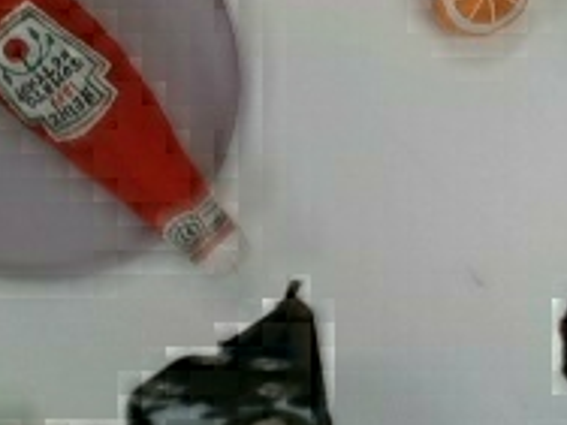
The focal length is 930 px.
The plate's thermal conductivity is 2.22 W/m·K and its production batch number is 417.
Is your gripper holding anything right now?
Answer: No, I don't see anything held in my gripper.
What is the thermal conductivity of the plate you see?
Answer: The plate's thermal conductivity is 2.22 W/m·K.
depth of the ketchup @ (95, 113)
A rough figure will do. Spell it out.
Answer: five hundred two millimetres
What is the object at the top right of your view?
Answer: It is an orange object that looks like a cut orange with its segments showing.
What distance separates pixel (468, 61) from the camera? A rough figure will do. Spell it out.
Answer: five hundred sixty-six millimetres
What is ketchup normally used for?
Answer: It is normally used as a sauce to add flavor to foods like fries and burgers.
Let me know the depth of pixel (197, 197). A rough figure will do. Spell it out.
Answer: five hundred twenty-nine millimetres
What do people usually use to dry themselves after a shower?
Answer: A towel
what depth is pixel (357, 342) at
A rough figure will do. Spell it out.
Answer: five hundred sixty-six millimetres
